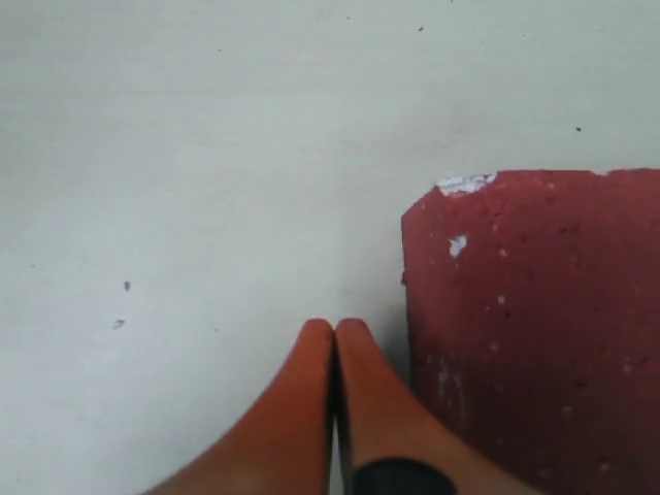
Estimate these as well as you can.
Prompt: What's the range from the camera to the spot at (477, 121)? (in centimeters)
Response: About 18.5 cm

Prompt: Looking from the camera, how much further away is the spot at (158, 219) than the spot at (519, 288)? (in centimeters)
Response: About 5.7 cm

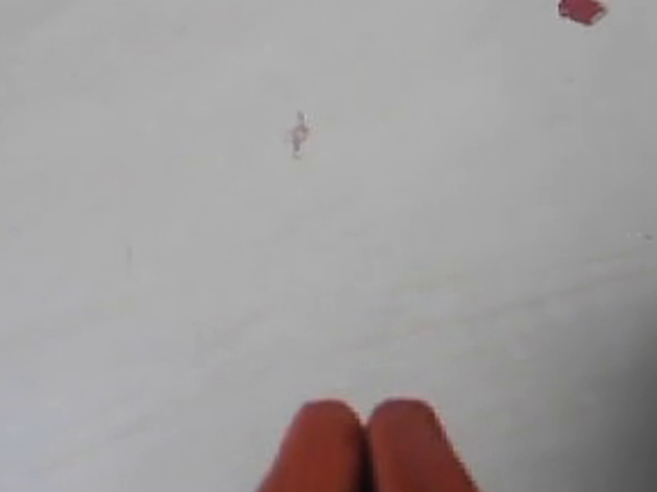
Prompt: What's the range from the camera to the spot at (559, 481)? (in centimeters)
Response: About 18.1 cm

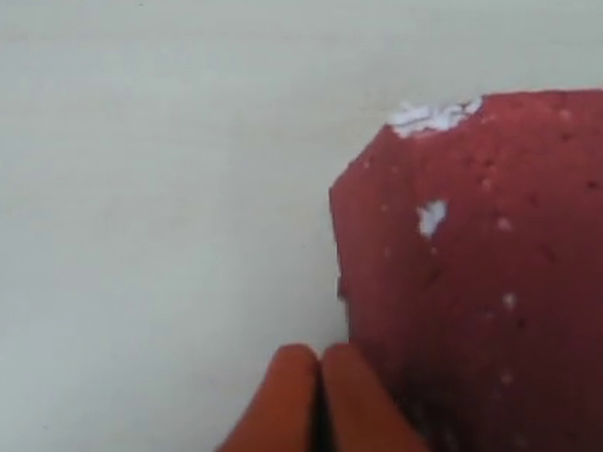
Prompt: What's the range from the camera to the spot at (473, 80)? (in centimeters)
Response: About 17.1 cm

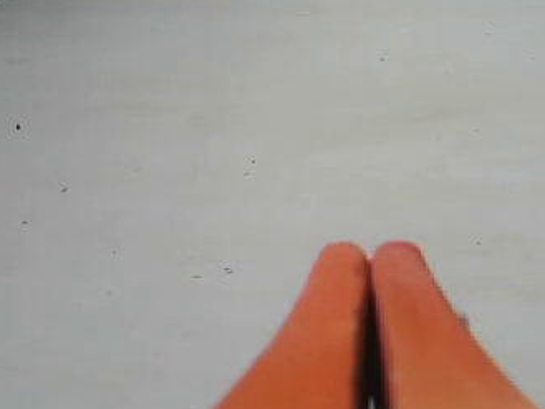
Prompt: What's the range from the camera to the spot at (429, 257)? (in centimeters)
Response: About 40.0 cm

